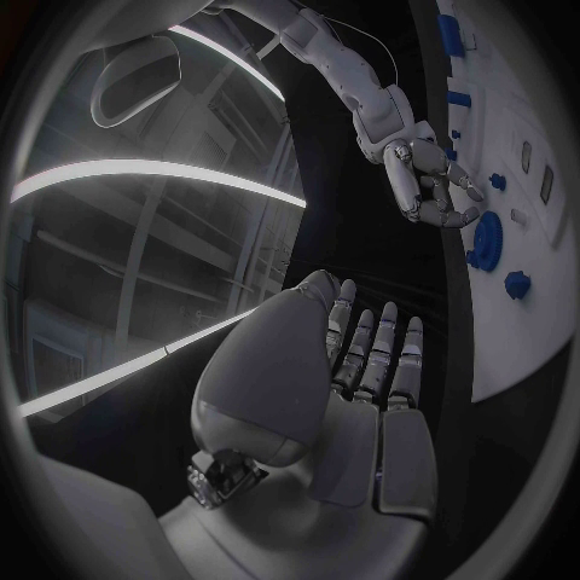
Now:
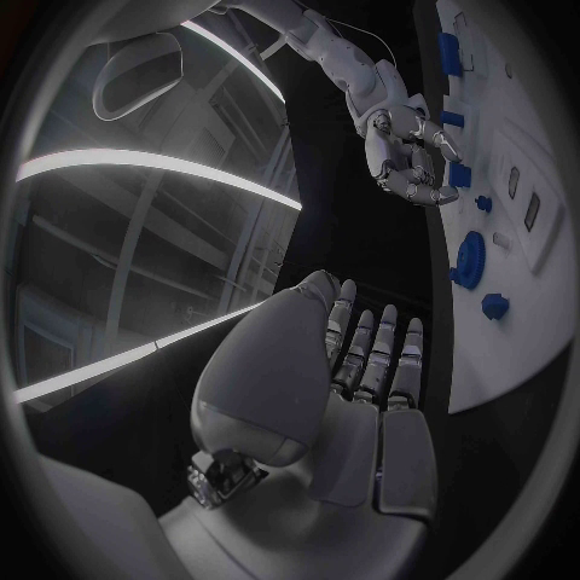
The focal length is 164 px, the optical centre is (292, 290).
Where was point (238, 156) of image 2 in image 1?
[240, 158]
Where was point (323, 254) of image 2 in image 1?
[330, 250]
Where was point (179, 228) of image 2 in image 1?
[184, 234]
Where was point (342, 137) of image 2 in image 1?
[344, 130]
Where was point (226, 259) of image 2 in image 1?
[233, 261]
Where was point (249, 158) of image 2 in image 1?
[251, 159]
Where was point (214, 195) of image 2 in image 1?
[218, 198]
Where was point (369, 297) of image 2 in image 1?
[378, 291]
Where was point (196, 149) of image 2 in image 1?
[198, 153]
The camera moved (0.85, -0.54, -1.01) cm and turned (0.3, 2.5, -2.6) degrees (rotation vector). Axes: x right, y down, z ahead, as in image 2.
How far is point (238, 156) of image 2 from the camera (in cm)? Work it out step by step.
Match in image 1: (240, 158)
Lens distortion: too large to triangulate
Estimated depth ≈ 205.4 cm
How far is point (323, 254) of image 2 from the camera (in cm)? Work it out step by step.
Match in image 1: (330, 250)
Lens distortion: too large to triangulate
Estimated depth ≈ 139.6 cm
